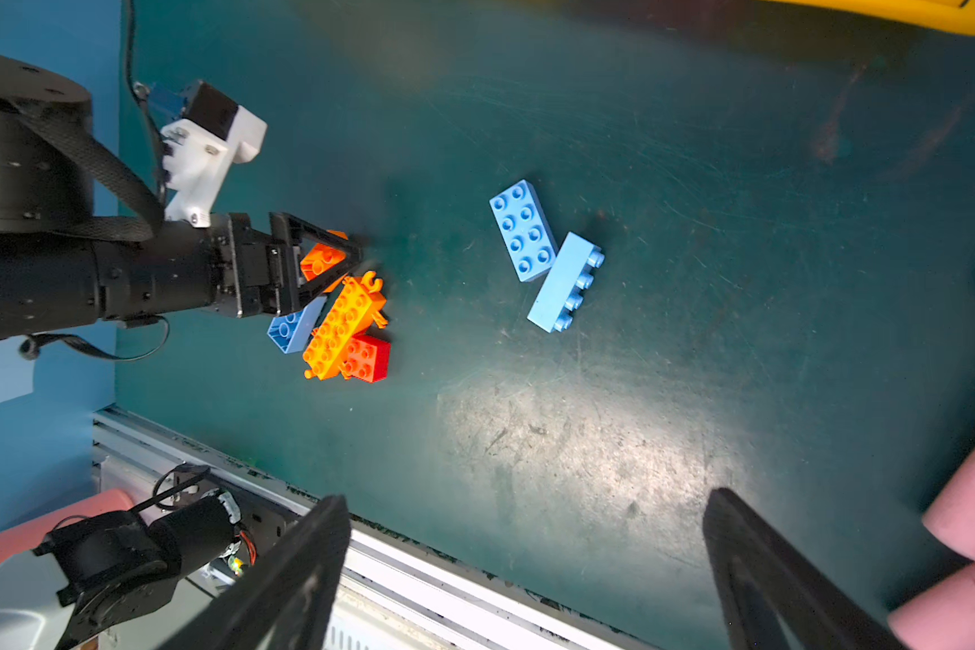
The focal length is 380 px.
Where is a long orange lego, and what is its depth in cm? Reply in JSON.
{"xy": [358, 305], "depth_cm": 34.0}
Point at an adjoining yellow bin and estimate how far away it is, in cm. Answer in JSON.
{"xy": [948, 9], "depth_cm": 18.1}
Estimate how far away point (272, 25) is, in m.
0.40
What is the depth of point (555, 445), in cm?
29.7
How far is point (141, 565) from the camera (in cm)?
31.9
